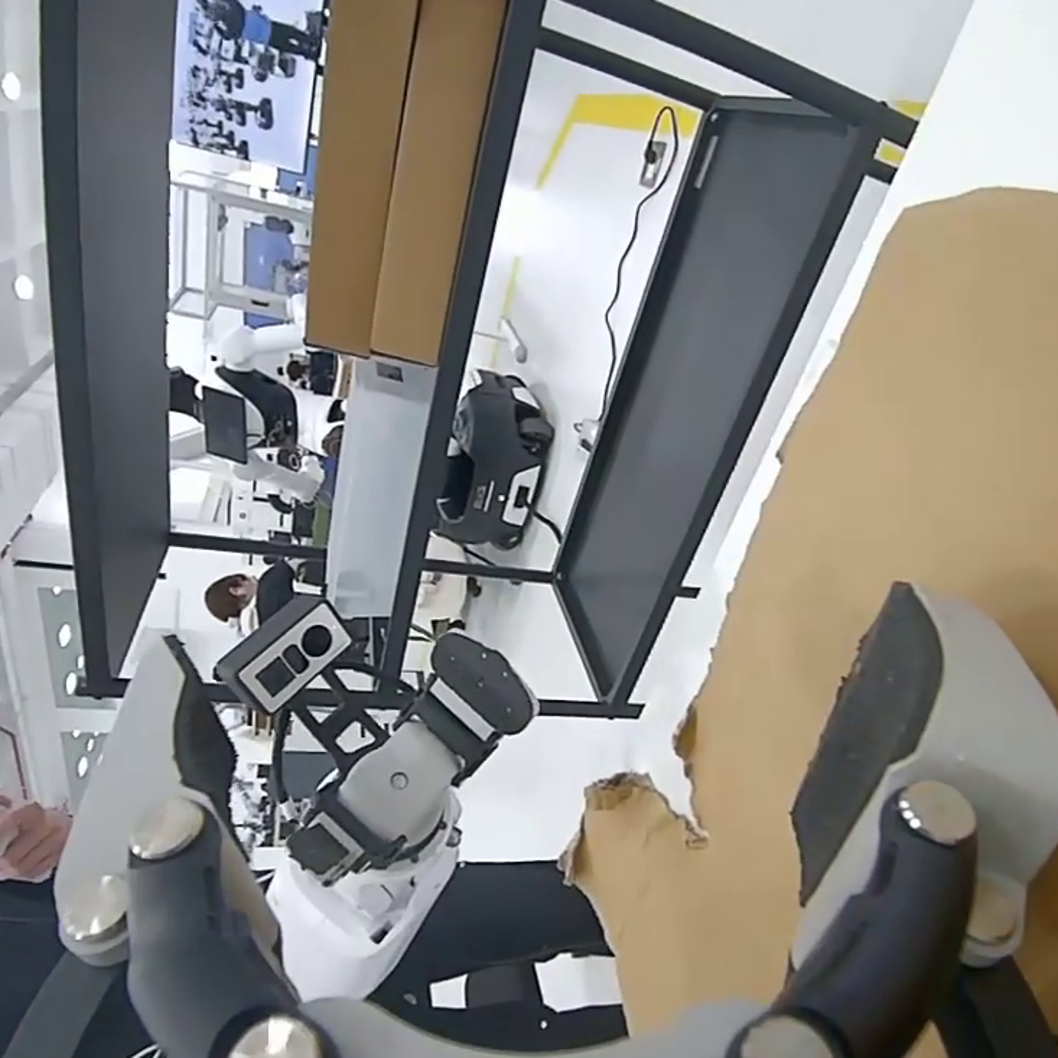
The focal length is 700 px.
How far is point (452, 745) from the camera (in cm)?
35.8
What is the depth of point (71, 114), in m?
0.470
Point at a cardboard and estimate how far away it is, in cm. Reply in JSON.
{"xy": [461, 10], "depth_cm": 47.5}
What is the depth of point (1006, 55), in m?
0.274
